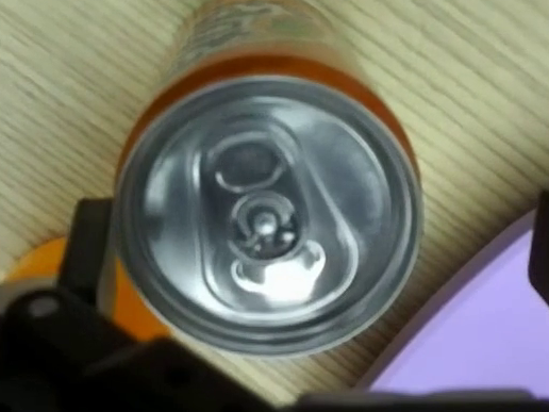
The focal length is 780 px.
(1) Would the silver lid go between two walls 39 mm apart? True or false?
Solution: false
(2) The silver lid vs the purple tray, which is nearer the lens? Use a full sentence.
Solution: Between the silver lid and the purple tray, the one that comes first in depth is the silver lid.
